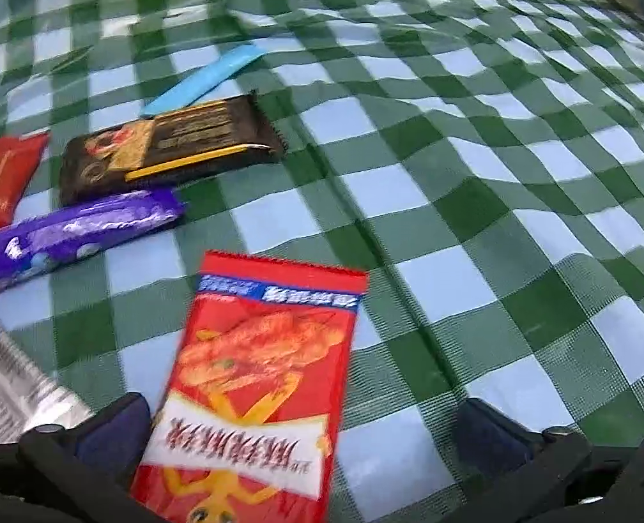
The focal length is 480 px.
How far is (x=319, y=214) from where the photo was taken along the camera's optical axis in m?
0.206

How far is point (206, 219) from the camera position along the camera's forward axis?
8.07 inches

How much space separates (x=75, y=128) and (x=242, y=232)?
0.463ft

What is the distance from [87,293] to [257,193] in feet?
0.287

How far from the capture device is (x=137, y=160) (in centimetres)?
21.6

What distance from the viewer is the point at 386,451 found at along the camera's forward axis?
13.7cm

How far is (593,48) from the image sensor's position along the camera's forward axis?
0.362 meters

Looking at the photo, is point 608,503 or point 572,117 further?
point 572,117

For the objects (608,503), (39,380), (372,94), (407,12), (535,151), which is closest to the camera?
(608,503)

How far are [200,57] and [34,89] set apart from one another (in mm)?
125

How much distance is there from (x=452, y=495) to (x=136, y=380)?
0.362ft

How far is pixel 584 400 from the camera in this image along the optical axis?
0.144m

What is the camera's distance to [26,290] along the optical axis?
0.178 meters

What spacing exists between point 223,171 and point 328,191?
0.173 ft

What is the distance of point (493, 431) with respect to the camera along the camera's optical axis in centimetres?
10.7

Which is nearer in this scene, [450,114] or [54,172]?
[54,172]

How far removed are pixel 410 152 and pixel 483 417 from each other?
0.504 ft

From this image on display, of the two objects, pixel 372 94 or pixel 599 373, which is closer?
pixel 599 373

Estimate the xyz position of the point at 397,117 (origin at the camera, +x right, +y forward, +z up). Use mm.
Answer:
(42, 256, 80)

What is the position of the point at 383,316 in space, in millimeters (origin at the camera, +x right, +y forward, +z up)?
(22, 171, -20)

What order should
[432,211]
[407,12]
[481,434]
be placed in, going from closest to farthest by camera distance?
1. [481,434]
2. [432,211]
3. [407,12]

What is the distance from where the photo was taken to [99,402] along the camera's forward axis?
5.76 inches

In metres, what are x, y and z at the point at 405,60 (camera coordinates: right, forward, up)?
(0.058, 0.307, 0.139)
